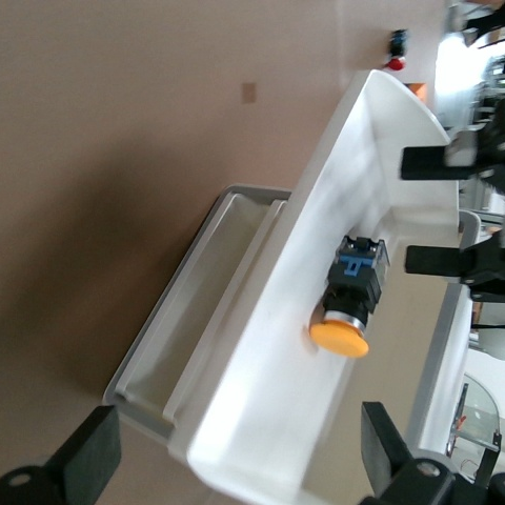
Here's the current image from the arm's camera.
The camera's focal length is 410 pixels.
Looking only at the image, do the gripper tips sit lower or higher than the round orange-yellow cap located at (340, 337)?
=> In the image, the gripper tips appear lower than the round orange-yellow cap located at (340, 337).
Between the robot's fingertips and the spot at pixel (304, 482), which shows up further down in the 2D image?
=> The spot at pixel (304, 482) is further down in the 2D image.
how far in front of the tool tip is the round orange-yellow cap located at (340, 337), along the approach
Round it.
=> Around 10 centimeters to go.
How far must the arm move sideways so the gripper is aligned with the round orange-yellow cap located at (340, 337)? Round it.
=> I'd say 6 centimeters right.
